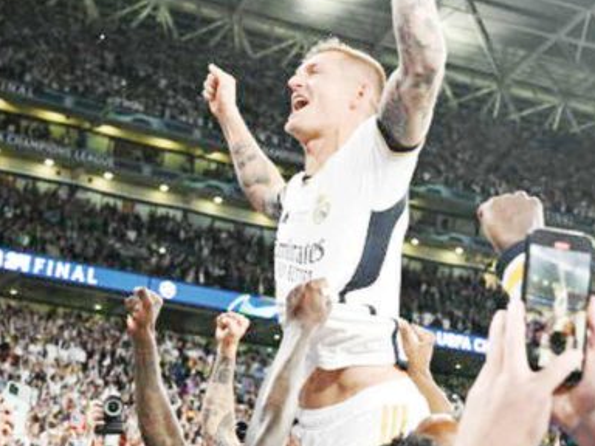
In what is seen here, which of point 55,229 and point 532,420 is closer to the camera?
point 532,420

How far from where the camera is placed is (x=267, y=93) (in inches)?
1185

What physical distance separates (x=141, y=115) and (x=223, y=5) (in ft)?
13.8

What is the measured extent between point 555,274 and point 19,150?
28784 millimetres

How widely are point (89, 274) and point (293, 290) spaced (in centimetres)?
2422

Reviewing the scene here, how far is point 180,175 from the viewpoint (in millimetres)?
31107

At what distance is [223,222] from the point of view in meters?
33.1

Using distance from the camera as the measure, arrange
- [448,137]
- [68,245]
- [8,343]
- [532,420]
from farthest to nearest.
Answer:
1. [448,137]
2. [68,245]
3. [8,343]
4. [532,420]

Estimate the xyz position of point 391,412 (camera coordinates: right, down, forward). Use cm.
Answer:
(28, 57, 292)

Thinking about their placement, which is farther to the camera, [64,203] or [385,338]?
[64,203]

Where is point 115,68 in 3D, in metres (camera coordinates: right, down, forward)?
(-5.66, -4.80, 30.42)

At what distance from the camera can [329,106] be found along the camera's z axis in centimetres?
358

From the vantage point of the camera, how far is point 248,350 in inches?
1122

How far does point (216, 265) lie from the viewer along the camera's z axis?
28.9 metres

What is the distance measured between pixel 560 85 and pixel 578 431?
101 feet

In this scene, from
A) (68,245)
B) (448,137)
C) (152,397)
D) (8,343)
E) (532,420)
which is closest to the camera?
(532,420)

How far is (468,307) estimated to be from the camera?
3128cm

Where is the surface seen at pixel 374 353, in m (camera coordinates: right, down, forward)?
(0.24, 0.41, 3.03)

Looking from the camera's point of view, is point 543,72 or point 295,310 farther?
point 543,72

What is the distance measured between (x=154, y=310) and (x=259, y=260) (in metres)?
27.6

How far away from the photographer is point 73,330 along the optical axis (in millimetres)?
24321

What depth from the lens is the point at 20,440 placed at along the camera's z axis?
516 inches

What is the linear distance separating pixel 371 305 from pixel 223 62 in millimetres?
27827
